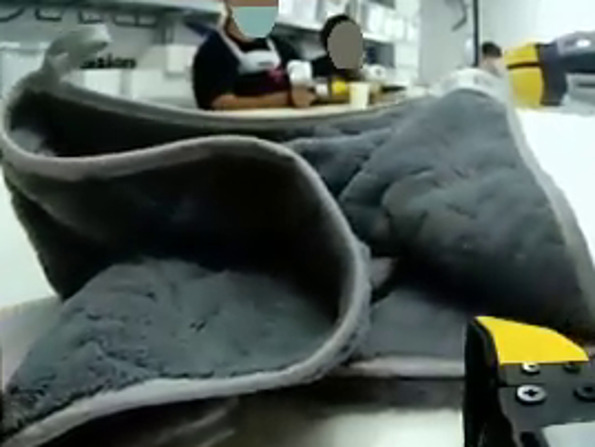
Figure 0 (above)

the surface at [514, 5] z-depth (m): 5.1
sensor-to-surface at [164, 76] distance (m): 2.5
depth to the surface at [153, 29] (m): 2.9
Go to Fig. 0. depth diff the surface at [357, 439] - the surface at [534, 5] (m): -4.8
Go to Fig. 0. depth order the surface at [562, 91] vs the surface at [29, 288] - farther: surface at [562, 91]
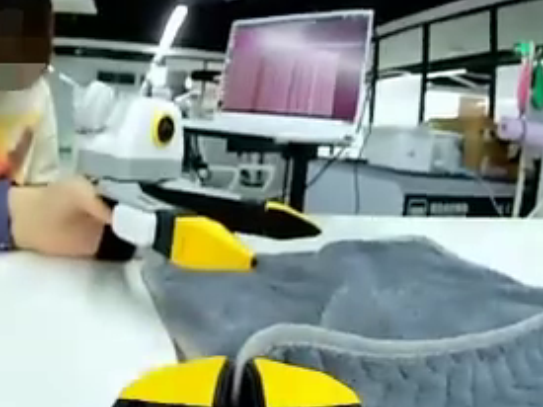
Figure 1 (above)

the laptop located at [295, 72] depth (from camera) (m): 0.8
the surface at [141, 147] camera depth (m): 0.3
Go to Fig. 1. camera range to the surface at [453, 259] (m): 0.4
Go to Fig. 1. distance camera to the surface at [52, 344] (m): 0.2
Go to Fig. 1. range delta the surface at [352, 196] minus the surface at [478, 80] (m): -1.2
